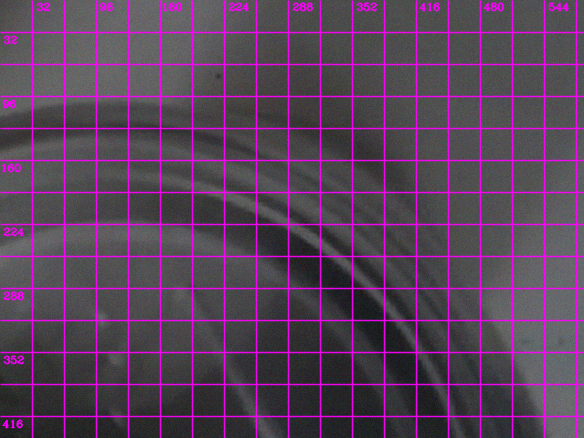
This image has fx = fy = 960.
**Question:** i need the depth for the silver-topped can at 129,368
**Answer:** 0.086 m

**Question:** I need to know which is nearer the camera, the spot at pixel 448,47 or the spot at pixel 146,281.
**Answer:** The spot at pixel 146,281

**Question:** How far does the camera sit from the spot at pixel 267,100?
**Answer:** 0.202 m

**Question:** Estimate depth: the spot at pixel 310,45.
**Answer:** 0.200 m

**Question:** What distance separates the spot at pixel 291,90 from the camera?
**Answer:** 0.201 m

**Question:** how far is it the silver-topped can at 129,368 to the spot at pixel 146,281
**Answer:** 0.008 m

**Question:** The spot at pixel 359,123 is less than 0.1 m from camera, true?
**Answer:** Nope

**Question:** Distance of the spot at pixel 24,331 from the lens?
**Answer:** 0.086 m

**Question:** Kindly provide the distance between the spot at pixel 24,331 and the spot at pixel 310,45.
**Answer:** 0.126 m

